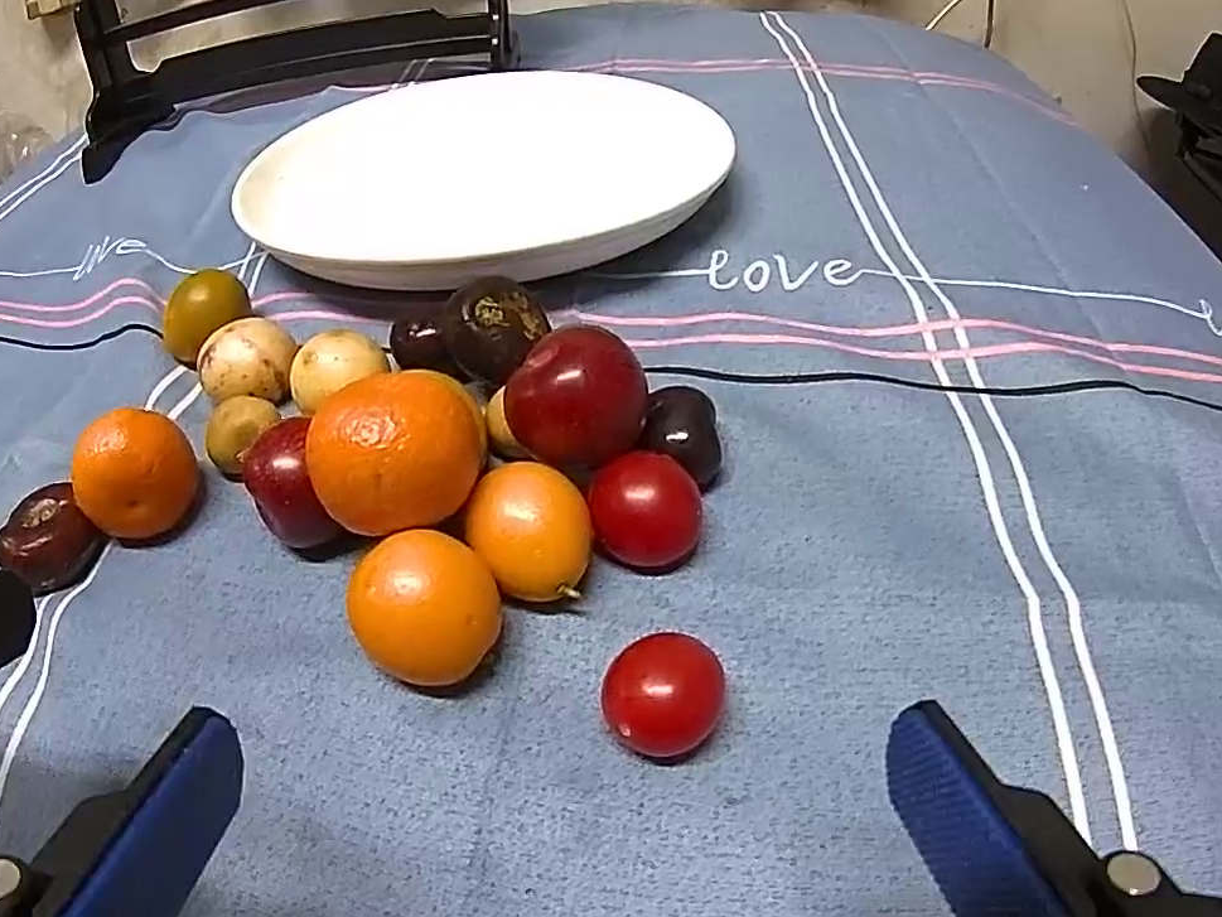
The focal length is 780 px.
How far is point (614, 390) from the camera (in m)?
0.211
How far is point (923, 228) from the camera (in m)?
0.335
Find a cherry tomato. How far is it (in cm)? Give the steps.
Location: (665, 689)
Edge pixels: (634, 751), (691, 637)
Size in pixels = √((691 - 634)² + (751 - 637)²) = 127 px
Physical size ≈ 3.0 cm
Depth = focal length · physical size / size in pixels = 780 · 3.0 / 127 = 18.4 cm
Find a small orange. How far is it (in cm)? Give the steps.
Location: (420, 592)
Edge pixels: (361, 561), (485, 654)
Size in pixels = √((485 - 361)² + (654 - 561)²) = 155 px
Physical size ≈ 3.8 cm
Depth = focal length · physical size / size in pixels = 780 · 3.8 / 155 = 19.1 cm
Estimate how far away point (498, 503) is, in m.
0.201
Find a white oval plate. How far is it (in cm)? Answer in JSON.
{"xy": [531, 175], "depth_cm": 39.3}
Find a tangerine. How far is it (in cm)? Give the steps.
Location: (391, 449)
Edge pixels: (306, 469), (483, 434)
Size in pixels = √((483 - 306)² + (469 - 434)²) = 180 px
Physical size ≈ 4.7 cm
Depth = focal length · physical size / size in pixels = 780 · 4.7 / 180 = 20.4 cm
